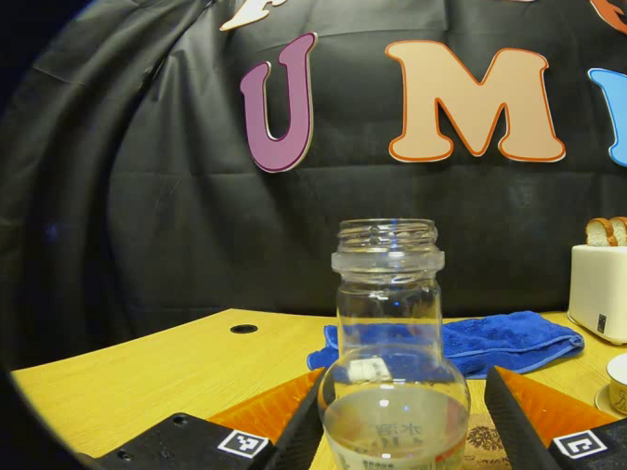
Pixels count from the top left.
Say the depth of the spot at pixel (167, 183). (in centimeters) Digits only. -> 66.5
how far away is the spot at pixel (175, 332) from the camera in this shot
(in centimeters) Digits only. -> 51.4
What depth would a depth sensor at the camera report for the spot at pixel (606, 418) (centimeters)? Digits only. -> 4.5
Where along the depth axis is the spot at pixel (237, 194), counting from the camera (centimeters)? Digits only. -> 60.8
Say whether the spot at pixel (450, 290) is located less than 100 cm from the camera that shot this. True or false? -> true
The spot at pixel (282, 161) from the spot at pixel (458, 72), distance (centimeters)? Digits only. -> 37.5
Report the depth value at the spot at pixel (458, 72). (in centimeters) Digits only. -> 42.9
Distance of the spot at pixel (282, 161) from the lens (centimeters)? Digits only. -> 52.3
